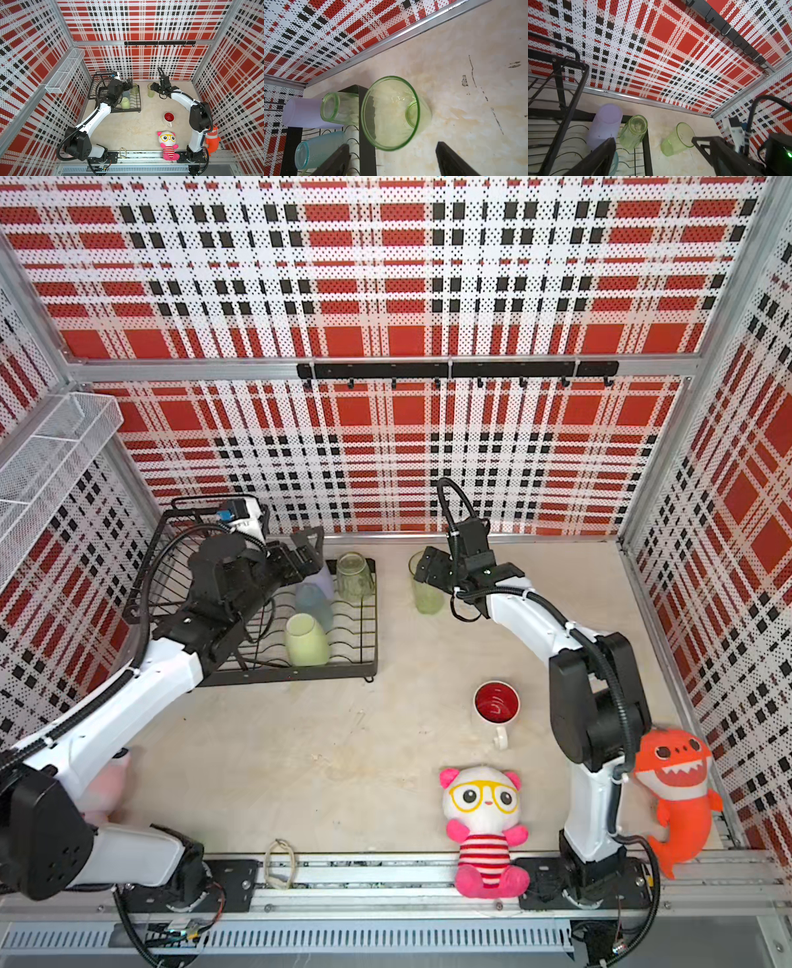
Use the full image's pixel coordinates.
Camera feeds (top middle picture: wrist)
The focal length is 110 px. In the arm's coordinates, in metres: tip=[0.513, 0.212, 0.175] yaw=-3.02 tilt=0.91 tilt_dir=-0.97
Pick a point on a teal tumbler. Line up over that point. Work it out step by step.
Teal tumbler: pixel (317, 151)
Where the gripper would land: (401, 149)
Offset right in the image ≈ -0.239 m
Offset up in the image ≈ -0.028 m
Image right, in the arm's axes = (cos(yaw), sin(yaw)) = (cos(-3.02), sin(-3.02)) = (-0.993, -0.121)
Image up, in the arm's axes = (-sin(yaw), cos(yaw)) = (0.121, -0.993)
Move = offset right * image right + offset up * image up = -0.239 * (-0.993, -0.121) + (-0.028) * (0.121, -0.993) = (0.234, 0.057) m
New position = tip + move = (0.513, 0.212) + (0.234, 0.057) = (0.747, 0.269) m
Distance to move = sqrt(0.234^2 + 0.057^2) = 0.241 m
Lined up to begin with (within 0.02 m)? 0.241 >= 0.02, so no
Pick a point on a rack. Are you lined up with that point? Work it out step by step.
Rack: pixel (367, 154)
Where the gripper would land: (401, 149)
Offset right in the image ≈ -0.132 m
Offset up in the image ≈ -0.032 m
Image right, in the arm's axes = (cos(yaw), sin(yaw)) = (cos(-3.02), sin(-3.02)) = (-0.993, -0.121)
Image up, in the arm's axes = (-sin(yaw), cos(yaw)) = (0.121, -0.993)
Move = offset right * image right + offset up * image up = -0.132 * (-0.993, -0.121) + (-0.032) * (0.121, -0.993) = (0.127, 0.048) m
New position = tip + move = (0.513, 0.212) + (0.127, 0.048) = (0.640, 0.260) m
Distance to move = sqrt(0.127^2 + 0.048^2) = 0.136 m
Lined up (within 0.02 m)? 0.136 >= 0.02, so no
